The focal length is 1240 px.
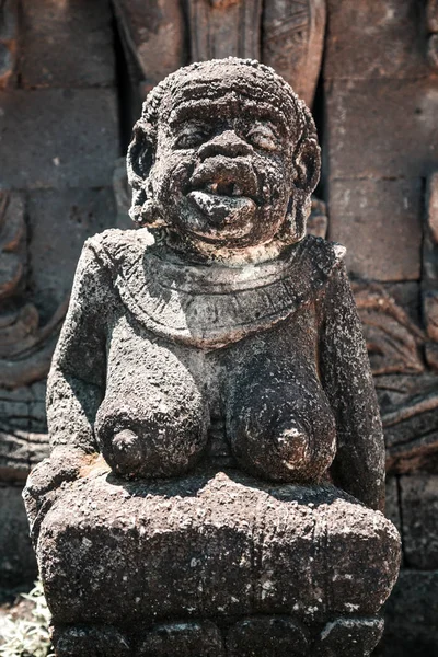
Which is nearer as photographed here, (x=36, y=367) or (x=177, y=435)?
(x=177, y=435)

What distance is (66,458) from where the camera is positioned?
384 cm

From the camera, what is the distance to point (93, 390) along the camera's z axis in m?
4.07

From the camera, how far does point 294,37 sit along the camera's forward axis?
559 cm

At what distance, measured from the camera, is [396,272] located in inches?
228

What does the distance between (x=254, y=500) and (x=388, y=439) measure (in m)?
2.14

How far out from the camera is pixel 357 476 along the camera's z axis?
4.02m

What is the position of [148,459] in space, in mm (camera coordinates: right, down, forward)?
(-208, 384, 3639)

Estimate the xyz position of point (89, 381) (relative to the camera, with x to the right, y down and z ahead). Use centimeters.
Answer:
(-43, 18, 411)

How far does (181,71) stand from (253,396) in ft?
3.40

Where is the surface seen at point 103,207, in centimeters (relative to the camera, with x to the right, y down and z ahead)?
(-55, -57, 586)

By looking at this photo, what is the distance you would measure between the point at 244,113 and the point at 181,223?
1.27 feet

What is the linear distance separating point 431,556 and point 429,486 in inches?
12.4

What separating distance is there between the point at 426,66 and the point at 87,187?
1.69 m

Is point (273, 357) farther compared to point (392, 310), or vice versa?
point (392, 310)

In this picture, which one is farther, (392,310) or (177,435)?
(392,310)

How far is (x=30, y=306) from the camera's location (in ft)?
18.7

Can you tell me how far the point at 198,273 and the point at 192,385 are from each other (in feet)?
1.20

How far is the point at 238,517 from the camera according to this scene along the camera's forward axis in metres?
3.47

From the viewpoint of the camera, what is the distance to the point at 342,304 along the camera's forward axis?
4.00m

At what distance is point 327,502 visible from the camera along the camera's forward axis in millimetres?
3555
